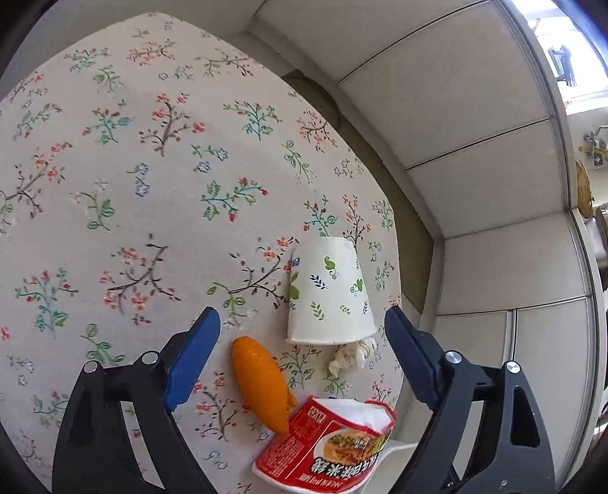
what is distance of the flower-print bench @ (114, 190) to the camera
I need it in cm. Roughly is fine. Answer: 11 cm
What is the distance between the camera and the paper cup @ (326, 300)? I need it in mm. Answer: 168 mm
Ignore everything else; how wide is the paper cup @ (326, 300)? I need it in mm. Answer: 63 mm
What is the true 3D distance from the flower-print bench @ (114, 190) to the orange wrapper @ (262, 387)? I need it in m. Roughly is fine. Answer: 0.16 m
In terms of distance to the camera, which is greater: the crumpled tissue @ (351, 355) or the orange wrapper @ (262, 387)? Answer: the crumpled tissue
